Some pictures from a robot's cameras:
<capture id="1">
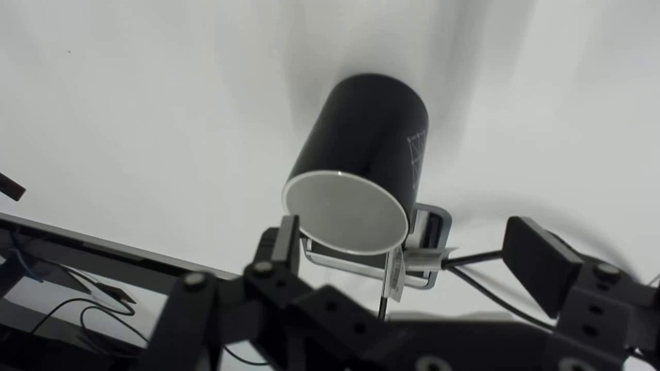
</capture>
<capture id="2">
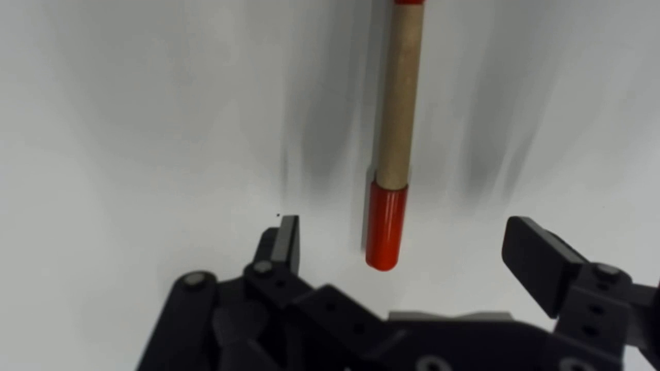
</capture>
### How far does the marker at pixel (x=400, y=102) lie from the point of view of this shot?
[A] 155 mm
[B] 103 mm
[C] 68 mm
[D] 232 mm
[A]

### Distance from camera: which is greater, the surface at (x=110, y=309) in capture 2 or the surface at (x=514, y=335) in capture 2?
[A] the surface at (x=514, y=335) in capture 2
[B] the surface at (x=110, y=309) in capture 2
[B]

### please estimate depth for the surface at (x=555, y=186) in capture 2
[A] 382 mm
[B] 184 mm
[B]

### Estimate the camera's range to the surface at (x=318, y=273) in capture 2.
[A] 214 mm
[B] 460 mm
[A]

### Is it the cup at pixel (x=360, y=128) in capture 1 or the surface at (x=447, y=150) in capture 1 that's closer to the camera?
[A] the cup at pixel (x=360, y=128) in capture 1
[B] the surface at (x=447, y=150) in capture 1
[A]

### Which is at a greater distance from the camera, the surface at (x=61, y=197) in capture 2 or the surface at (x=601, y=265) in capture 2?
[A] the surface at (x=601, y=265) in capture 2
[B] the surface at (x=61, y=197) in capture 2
[B]

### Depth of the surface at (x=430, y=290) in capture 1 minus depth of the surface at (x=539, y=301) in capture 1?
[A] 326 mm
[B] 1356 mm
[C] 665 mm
[A]

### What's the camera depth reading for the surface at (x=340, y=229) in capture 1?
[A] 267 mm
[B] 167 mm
[A]

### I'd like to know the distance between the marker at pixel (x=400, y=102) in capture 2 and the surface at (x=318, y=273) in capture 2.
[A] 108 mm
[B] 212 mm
[A]

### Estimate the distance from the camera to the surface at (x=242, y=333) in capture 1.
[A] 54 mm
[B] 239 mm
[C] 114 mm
[C]

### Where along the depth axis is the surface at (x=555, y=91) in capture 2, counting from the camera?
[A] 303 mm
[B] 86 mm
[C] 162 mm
[C]

